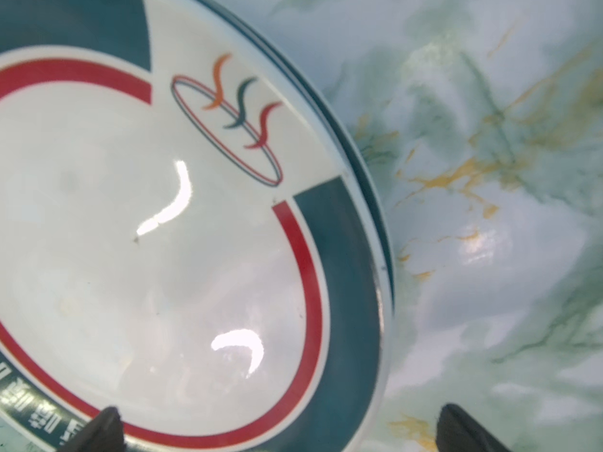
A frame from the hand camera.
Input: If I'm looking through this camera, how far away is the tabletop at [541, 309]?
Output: Around 0.108 m.
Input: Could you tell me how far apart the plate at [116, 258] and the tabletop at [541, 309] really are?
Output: Around 0.141 m.
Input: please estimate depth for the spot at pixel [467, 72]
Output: Around 0.088 m.
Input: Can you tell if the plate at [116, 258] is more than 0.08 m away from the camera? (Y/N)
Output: Y.
